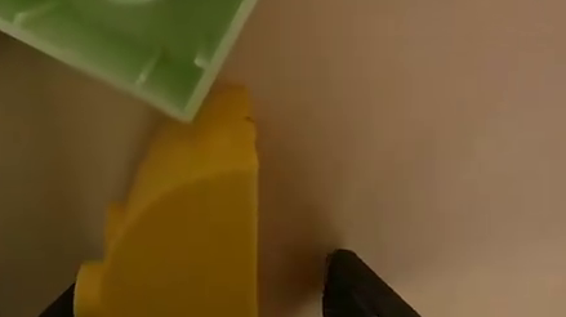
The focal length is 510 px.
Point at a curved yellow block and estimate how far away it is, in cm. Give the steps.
Position in the image: (170, 298)
Edge pixels: (108, 247), (255, 247)
Span in the image = 255 - 108 = 147 px
True span ≈ 1.8 cm
Depth = focal length · true span / span in the image = 510 · 1.8 / 147 = 6.2 cm
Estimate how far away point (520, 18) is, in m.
0.081
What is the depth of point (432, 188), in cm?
9.0
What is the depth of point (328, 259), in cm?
9.5
